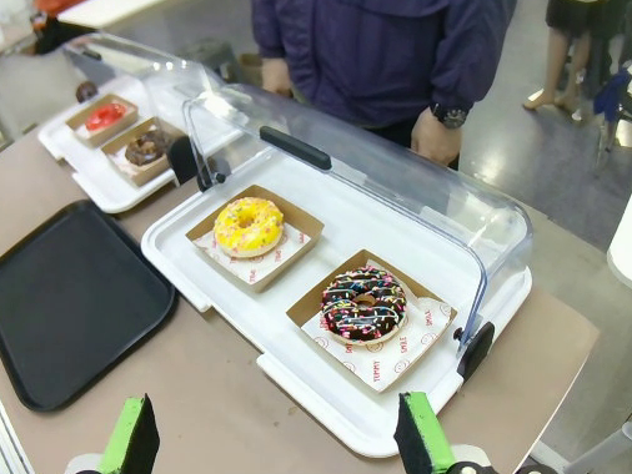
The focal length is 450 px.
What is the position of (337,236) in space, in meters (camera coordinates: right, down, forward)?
(0.029, -0.001, 0.598)

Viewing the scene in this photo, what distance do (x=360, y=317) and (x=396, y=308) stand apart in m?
0.04

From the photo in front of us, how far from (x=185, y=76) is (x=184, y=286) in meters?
0.31

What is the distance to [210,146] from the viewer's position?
63.0 cm

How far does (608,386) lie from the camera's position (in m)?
1.23

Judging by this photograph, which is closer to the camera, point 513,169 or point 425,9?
point 425,9

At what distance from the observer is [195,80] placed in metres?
0.61

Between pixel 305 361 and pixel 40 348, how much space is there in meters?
0.37

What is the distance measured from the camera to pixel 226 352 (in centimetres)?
50.1

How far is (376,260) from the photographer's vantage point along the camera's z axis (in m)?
0.53

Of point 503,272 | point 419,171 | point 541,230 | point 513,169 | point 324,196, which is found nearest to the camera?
point 503,272

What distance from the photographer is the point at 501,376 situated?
1.465ft

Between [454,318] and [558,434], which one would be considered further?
[558,434]

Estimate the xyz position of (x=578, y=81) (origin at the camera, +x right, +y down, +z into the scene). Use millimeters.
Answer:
(1510, -912, 2187)

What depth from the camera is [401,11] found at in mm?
614

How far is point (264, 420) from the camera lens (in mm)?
440

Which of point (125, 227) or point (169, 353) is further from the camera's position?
point (125, 227)

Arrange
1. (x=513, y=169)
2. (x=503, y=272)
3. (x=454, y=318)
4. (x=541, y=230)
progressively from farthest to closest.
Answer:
(x=513, y=169) > (x=541, y=230) > (x=454, y=318) > (x=503, y=272)

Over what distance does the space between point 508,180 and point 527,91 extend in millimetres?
948

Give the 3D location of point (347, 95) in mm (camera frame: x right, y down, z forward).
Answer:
(57, -252, 774)

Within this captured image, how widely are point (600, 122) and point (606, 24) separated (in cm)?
63.1

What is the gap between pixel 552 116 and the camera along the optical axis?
90.89 inches

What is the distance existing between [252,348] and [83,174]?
494mm
